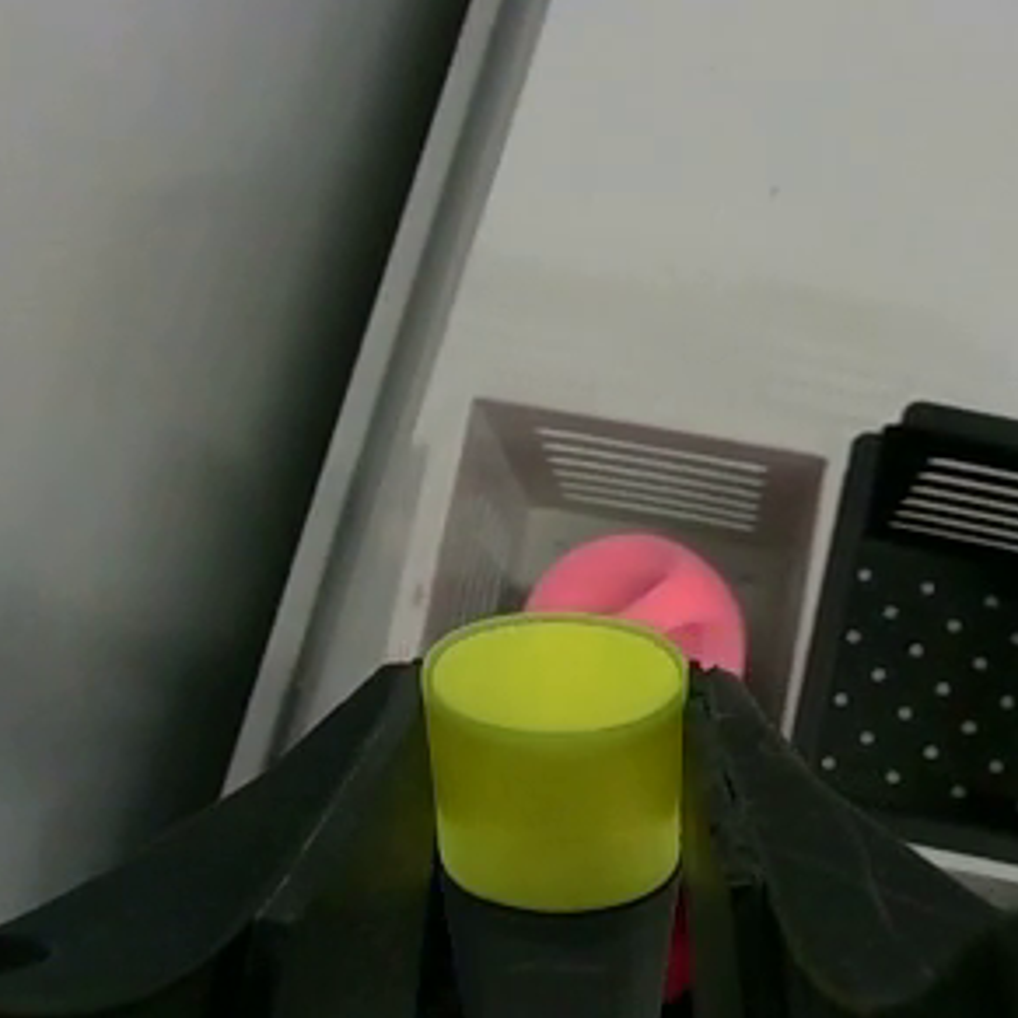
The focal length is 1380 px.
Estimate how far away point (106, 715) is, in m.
0.449
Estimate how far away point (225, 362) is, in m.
0.474
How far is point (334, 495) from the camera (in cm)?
43.1
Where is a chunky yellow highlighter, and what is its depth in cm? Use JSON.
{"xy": [554, 711], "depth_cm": 13.2}
